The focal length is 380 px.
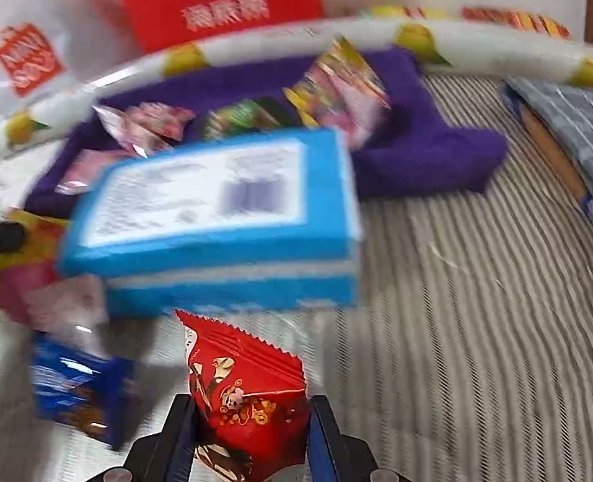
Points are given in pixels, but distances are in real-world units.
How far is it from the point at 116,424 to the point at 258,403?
103 mm

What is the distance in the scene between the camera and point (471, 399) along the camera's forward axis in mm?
155

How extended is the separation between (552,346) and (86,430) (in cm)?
24.9

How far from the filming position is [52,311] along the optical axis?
17.6 centimetres

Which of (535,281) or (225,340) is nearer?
(225,340)

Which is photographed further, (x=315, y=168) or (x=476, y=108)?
(x=476, y=108)

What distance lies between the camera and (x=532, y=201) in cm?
24.5

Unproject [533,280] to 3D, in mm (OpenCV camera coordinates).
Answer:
(143, 17, 198)

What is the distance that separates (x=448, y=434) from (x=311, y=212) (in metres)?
0.117

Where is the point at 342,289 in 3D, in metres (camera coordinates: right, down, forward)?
(0.023, 0.023, 0.184)

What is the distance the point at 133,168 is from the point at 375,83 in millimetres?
189

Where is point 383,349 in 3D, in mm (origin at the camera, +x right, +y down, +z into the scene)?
(44, 52, 179)

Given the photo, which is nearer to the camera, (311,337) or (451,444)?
(451,444)

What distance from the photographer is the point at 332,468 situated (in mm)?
75

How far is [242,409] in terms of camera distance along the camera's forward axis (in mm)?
98

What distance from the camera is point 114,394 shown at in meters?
0.151

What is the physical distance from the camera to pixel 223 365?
0.107m

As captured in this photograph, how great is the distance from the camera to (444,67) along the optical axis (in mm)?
383

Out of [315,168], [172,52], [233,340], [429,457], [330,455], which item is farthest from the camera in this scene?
[172,52]

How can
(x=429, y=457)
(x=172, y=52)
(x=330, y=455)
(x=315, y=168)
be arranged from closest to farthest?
(x=330, y=455) < (x=429, y=457) < (x=315, y=168) < (x=172, y=52)

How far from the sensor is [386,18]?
36.0 centimetres

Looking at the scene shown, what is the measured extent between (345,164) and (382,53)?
24.4 cm

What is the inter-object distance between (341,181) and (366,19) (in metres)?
0.291
